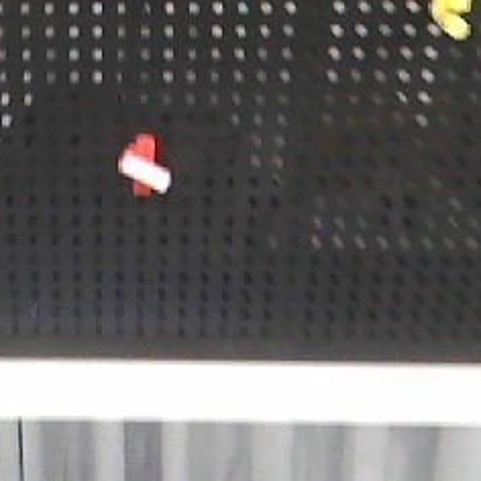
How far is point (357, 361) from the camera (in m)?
0.79
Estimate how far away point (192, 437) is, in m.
1.66
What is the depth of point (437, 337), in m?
0.79
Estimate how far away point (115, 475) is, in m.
1.69
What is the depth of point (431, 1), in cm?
64.7
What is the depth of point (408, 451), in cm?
174.8
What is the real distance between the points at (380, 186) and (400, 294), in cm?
9.9
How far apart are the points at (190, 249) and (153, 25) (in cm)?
17.6
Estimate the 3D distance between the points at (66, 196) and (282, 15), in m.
0.20
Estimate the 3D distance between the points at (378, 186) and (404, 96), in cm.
6.7
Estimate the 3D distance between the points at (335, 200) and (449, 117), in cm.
9.8
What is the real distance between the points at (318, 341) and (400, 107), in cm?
19.9
